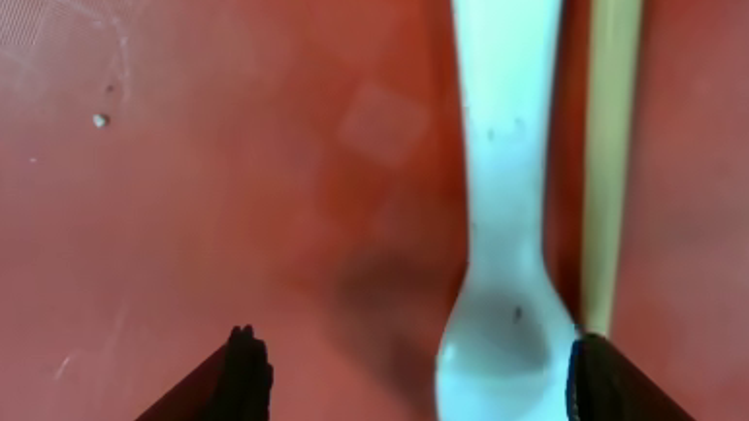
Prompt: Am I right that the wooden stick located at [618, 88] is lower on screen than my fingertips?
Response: No.

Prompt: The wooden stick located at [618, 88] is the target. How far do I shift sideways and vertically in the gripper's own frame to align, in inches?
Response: Shift 1.3 inches to the right and 1.4 inches up.

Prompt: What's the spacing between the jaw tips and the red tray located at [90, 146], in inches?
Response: I estimate 2.6 inches.

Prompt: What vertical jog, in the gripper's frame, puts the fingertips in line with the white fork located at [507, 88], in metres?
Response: The TCP, moving up or down in the end effector's frame to center on the white fork located at [507, 88], needs to go 0.038 metres up.

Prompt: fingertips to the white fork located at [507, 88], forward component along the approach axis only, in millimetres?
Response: 19 millimetres forward.

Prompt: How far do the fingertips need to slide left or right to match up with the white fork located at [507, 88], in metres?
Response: Estimate: 0.014 metres to the right.

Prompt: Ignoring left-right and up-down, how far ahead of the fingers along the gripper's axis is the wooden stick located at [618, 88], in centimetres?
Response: The wooden stick located at [618, 88]: 2.6 centimetres.

